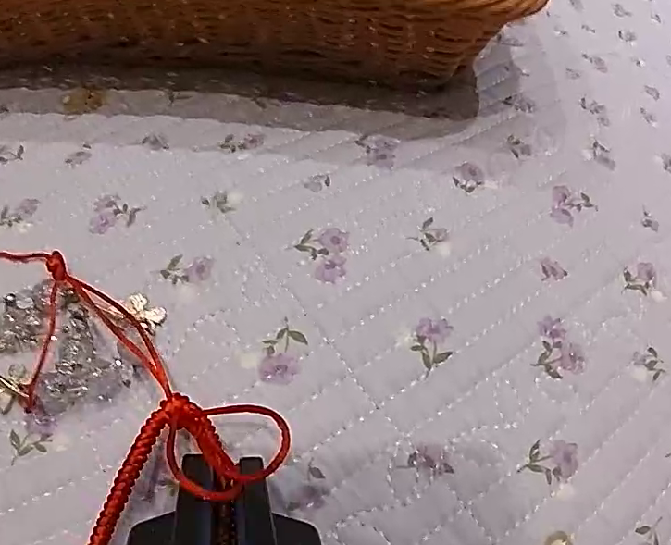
Operator: Of the spot at pixel (263, 184) and the spot at pixel (517, 320), which sits deeper in the scene?
A. the spot at pixel (517, 320)
B. the spot at pixel (263, 184)
Robot: B
Operator: What's the distance from my viewpoint to the spot at pixel (579, 86)?
A. 18.4 inches
B. 2.7 inches
C. 5.1 inches
D. 9.7 inches
Robot: D
Operator: how far apart the spot at pixel (231, 109) and the spot at pixel (329, 489)
A. 3.4 inches
B. 5.8 inches
Robot: B
Operator: Estimate the distance from the camera to the spot at pixel (501, 373).
A. 8.6 inches
B. 5.7 inches
C. 3.8 inches
Robot: B
